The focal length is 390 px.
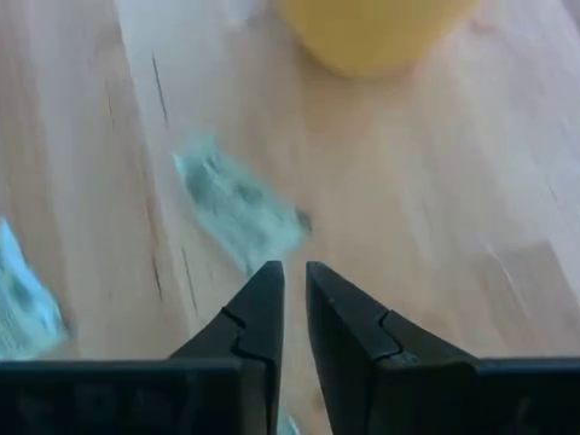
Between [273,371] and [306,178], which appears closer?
[273,371]

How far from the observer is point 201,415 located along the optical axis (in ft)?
0.114

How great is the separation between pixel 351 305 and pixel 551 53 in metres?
0.142

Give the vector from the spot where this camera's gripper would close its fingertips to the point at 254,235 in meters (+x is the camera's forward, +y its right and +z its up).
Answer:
(0.040, -0.017, 0.011)

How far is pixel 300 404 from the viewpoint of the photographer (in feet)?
0.450

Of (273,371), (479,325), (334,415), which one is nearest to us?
(273,371)

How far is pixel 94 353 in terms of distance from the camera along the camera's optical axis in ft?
0.476

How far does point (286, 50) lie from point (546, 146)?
10.7cm

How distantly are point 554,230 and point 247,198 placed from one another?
0.110 meters

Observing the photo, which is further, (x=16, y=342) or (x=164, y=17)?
(x=164, y=17)

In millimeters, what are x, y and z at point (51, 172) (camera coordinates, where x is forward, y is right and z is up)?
(162, -103, 20)

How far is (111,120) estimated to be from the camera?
16.5 centimetres

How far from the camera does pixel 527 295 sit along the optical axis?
0.140 metres

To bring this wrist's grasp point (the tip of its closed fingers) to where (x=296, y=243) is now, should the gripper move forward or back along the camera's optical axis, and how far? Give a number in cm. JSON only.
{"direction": "forward", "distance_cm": 3.9}

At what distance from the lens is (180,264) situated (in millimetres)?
150

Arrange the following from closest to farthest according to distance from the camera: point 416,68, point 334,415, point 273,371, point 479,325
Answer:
point 273,371, point 334,415, point 479,325, point 416,68

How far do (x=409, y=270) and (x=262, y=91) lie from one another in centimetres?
9.1

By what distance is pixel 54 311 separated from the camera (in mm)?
147

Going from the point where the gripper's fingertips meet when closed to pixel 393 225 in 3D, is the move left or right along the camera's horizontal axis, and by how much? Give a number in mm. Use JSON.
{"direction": "right", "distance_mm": 35}

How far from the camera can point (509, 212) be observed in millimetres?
146

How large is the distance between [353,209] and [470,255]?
44 mm

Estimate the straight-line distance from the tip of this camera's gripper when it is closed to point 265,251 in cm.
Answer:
4.1

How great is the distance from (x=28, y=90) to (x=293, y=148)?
0.413 ft

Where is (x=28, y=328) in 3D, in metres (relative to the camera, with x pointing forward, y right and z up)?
(0.143, -0.100, -0.042)

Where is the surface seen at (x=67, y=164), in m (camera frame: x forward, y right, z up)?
(0.162, -0.096, 0.023)

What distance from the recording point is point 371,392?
0.210 ft

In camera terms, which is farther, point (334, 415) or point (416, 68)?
point (416, 68)
